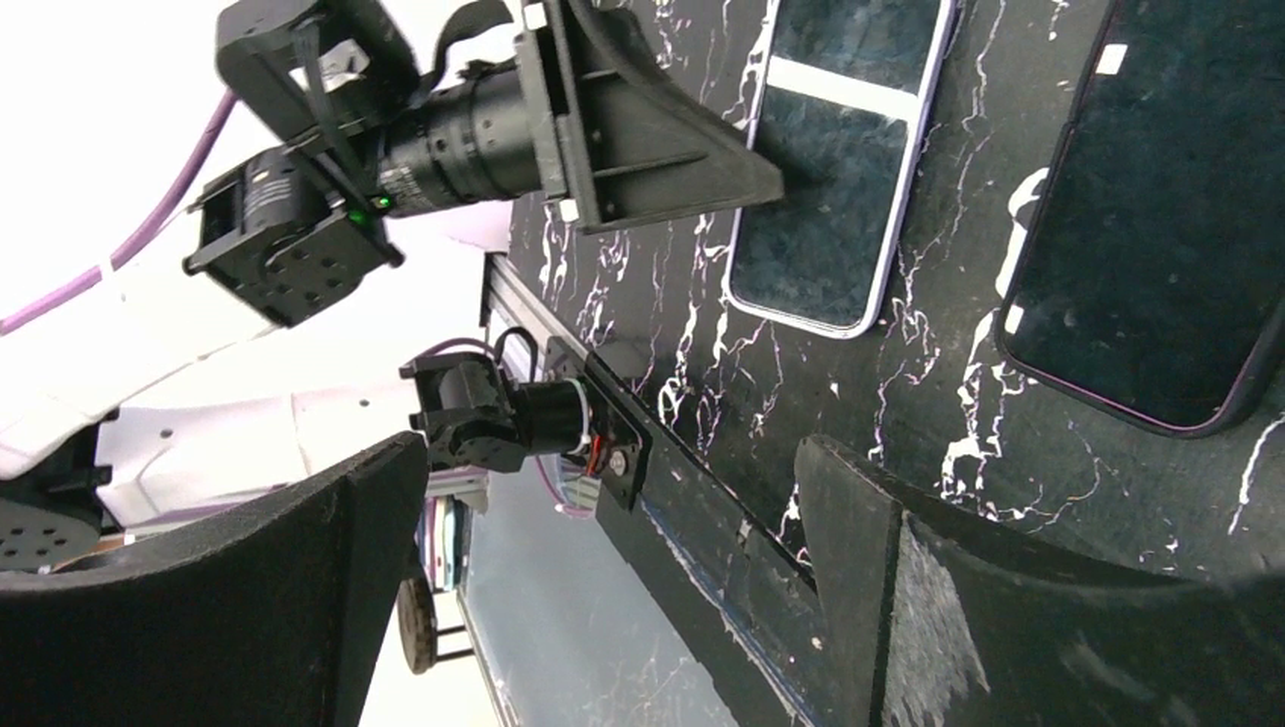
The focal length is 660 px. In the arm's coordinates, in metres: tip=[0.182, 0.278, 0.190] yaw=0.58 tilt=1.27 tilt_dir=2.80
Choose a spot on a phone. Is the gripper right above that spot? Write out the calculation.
Phone: pixel (1140, 318)
Spot straight below the gripper: (1052, 415)
Offset right in the image ~ 0.033 m
Offset up in the image ~ 0.032 m
Image right, in the arm's axes = (cos(yaw), sin(yaw)) = (cos(0.58), sin(0.58)) = (0.836, 0.548)
Image up, in the arm's axes = (-sin(yaw), cos(yaw)) = (-0.548, 0.836)
Move = offset right * image right + offset up * image up = 0.033 * (0.836, 0.548) + 0.032 * (-0.548, 0.836) = (0.010, 0.045) m
Target = tip + move = (0.182, 0.278) + (0.010, 0.045) = (0.192, 0.323) m
Distance to move = sqrt(0.010**2 + 0.045**2) = 0.046 m
Lined up (within 0.02 m)? 0.046 >= 0.02, so no
